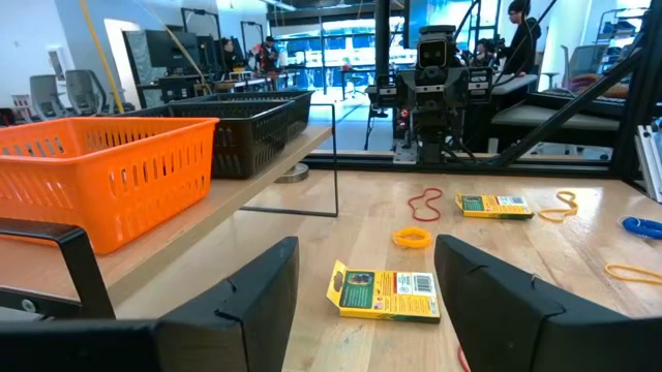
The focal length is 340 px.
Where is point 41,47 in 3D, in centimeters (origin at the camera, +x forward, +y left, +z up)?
(439.0, 386.5, 189.1)

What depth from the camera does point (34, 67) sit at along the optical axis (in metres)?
4.42

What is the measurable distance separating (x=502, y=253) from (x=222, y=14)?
16.597ft

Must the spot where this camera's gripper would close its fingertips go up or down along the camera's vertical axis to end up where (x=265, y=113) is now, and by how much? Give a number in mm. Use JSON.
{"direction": "up", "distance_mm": 85}

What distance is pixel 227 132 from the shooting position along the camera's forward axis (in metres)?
0.26

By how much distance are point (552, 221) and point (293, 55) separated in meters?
4.32

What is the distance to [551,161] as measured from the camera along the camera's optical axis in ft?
2.33

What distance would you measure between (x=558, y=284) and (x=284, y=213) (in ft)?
1.29

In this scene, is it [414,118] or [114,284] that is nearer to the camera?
[114,284]

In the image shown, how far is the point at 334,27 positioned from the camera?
415.3 cm

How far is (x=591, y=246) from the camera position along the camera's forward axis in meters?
0.43

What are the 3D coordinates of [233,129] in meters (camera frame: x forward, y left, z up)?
(0.260, 0.078, 0.047)

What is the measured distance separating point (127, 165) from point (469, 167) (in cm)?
67.1

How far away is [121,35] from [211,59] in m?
1.16

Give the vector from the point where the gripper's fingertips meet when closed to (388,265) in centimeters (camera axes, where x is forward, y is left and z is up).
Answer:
(30.7, -5.8, -7.5)

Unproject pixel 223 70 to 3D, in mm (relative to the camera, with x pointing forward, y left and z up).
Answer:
(4719, 1553, 1683)

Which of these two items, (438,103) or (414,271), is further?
(438,103)

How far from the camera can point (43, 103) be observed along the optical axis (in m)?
4.61

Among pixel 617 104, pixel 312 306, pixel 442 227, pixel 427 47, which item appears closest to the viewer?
pixel 312 306

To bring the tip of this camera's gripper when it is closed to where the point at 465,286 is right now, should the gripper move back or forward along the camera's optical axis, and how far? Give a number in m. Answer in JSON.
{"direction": "back", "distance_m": 0.024}

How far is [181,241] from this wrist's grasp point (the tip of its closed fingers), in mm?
138

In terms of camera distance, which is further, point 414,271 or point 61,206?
point 414,271

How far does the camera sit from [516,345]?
0.217 feet

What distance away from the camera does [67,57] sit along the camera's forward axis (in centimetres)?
460.6

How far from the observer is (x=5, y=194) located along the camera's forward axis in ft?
0.54

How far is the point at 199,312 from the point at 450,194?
23.61 inches

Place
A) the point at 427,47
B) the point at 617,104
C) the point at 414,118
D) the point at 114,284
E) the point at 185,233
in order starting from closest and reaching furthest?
the point at 114,284 < the point at 185,233 < the point at 427,47 < the point at 414,118 < the point at 617,104
